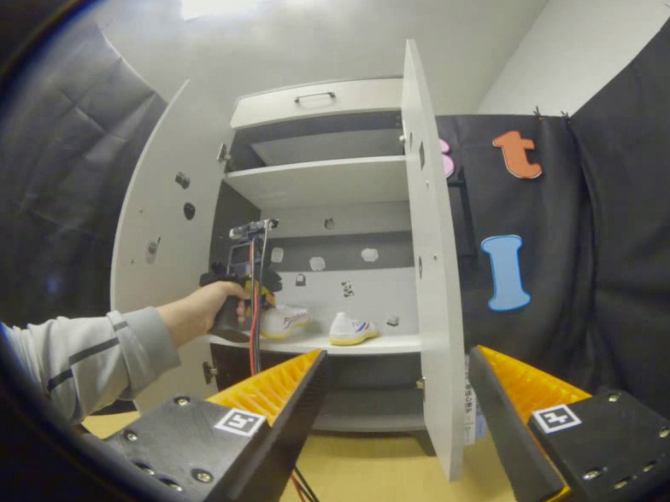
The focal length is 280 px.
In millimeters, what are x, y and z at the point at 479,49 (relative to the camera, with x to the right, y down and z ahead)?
(964, -1735, 1288)

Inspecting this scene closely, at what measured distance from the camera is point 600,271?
2.287ft

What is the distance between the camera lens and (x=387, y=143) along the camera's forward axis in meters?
0.752

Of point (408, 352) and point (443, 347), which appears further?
point (408, 352)

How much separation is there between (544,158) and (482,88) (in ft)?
5.061

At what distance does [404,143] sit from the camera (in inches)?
21.74

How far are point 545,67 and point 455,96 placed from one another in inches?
43.07

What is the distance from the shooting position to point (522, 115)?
3.052ft

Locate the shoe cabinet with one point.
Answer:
(327, 182)

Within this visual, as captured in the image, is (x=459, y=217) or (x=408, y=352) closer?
(x=408, y=352)

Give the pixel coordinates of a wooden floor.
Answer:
[379,481]

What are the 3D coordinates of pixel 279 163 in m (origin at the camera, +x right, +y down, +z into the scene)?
(-0.205, -0.336, 0.894)

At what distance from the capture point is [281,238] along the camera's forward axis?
0.870m

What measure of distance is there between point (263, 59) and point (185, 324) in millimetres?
2100

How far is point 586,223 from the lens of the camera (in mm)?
762

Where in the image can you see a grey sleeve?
[88, 357]

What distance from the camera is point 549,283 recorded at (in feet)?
2.575

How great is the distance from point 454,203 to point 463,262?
271 millimetres

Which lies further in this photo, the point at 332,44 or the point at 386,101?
the point at 332,44

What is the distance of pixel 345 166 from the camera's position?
612mm
